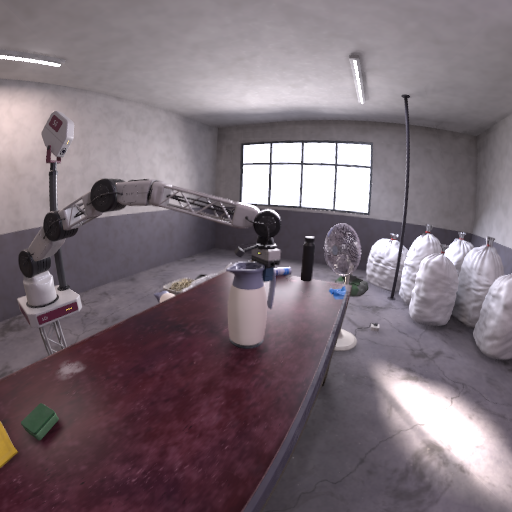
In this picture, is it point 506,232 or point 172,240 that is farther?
point 172,240

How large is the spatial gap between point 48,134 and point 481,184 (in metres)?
5.257

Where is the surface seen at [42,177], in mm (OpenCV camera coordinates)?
(-2461, -905, 2024)

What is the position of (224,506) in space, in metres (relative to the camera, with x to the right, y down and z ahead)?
(-0.058, 0.463, 0.291)

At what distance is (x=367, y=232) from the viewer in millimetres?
4079

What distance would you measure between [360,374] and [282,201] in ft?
12.100

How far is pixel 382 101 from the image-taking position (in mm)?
2672

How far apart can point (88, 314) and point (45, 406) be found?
225.4 cm

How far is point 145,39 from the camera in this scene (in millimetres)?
1464

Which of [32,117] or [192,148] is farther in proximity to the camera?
[192,148]

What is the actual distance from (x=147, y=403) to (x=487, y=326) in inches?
104.49

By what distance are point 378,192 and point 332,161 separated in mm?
998

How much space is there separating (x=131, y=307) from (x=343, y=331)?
7.377 ft

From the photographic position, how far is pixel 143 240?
3684mm

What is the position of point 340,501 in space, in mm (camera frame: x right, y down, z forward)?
(380, 1103, 681)

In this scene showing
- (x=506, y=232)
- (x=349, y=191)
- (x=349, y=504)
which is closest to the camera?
(x=349, y=504)

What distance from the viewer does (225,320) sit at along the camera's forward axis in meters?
1.031

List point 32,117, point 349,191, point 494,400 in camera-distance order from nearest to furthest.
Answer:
point 494,400 → point 32,117 → point 349,191

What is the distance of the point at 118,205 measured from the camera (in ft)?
2.757

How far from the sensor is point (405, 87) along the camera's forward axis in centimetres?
209.1

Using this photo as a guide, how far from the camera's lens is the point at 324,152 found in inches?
163.96

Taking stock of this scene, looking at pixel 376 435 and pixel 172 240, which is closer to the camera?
pixel 376 435

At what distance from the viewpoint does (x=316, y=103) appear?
10.469 feet
